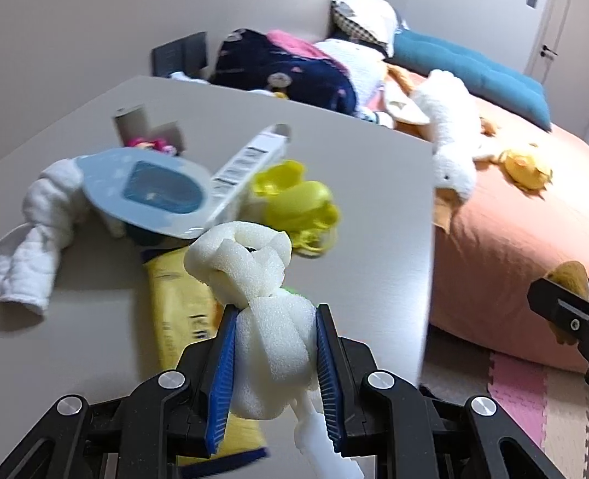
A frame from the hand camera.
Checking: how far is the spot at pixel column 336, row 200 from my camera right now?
about 12.0 in
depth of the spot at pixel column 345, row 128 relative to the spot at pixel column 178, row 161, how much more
about 6.5 in
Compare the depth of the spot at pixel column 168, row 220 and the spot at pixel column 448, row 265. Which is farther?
the spot at pixel column 448, row 265
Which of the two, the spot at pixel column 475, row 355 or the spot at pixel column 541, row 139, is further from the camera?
the spot at pixel column 541, row 139
